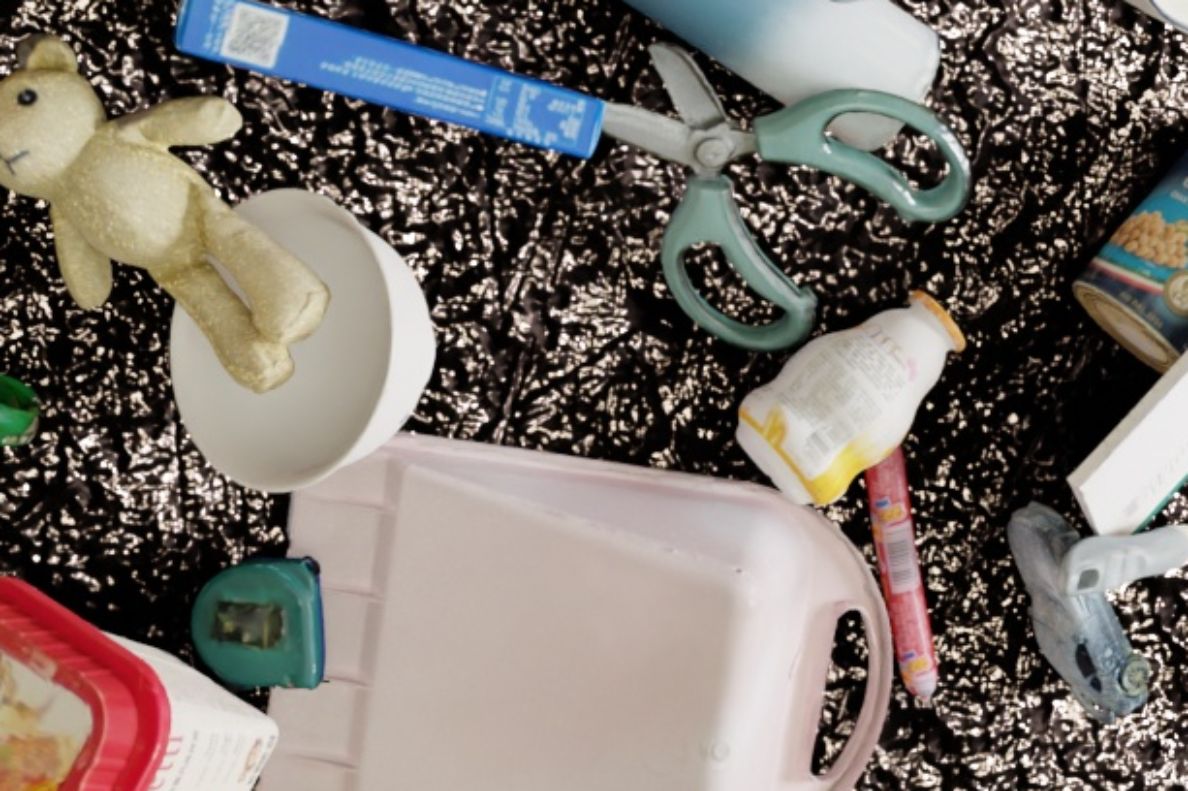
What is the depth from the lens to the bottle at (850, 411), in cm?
81.3
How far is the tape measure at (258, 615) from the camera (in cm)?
75.0
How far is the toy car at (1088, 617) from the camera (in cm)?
88.9
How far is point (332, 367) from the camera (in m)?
0.69
